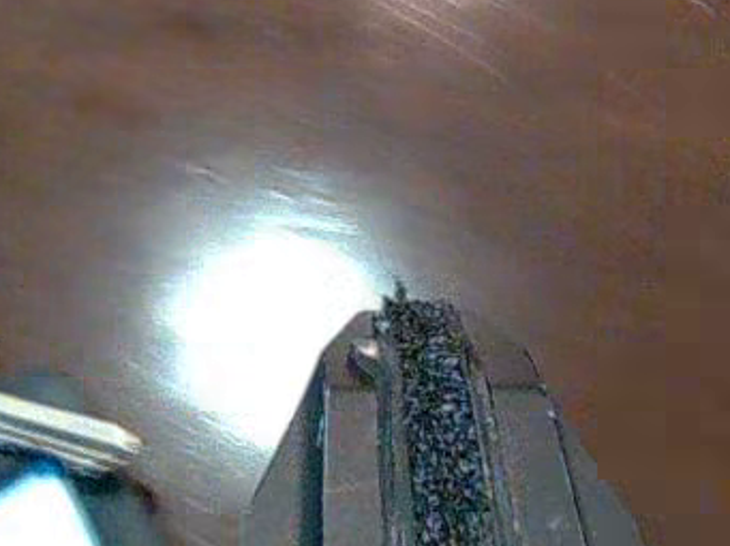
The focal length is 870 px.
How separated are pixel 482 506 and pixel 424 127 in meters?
0.08

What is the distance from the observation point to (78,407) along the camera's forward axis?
12.0 cm

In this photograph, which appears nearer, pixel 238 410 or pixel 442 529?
pixel 442 529

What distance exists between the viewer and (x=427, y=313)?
9.1 cm

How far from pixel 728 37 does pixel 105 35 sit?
0.11m

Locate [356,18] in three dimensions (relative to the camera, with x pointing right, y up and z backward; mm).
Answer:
(-2, 46, -152)

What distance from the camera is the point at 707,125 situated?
0.441 ft

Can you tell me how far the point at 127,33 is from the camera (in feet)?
0.51

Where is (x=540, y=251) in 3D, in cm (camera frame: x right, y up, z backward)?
(2.6, 0.3, -12.8)

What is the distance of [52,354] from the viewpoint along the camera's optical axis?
0.12 metres

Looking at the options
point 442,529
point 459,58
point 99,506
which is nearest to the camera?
point 442,529

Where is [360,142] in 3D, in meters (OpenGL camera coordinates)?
(-0.001, 0.022, -0.139)

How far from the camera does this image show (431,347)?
0.09 meters

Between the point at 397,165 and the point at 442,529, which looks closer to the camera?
the point at 442,529

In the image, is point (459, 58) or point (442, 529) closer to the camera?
point (442, 529)

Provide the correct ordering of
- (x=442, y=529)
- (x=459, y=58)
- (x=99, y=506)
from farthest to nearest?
(x=459, y=58) → (x=99, y=506) → (x=442, y=529)

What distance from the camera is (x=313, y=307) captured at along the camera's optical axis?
128 mm

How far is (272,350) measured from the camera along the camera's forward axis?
0.12m

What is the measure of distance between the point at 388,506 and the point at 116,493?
2.23 inches

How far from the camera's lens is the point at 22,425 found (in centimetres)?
11.7

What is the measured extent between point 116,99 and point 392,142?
0.05m

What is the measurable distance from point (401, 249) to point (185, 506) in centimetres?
4.8

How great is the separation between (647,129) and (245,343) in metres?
0.07
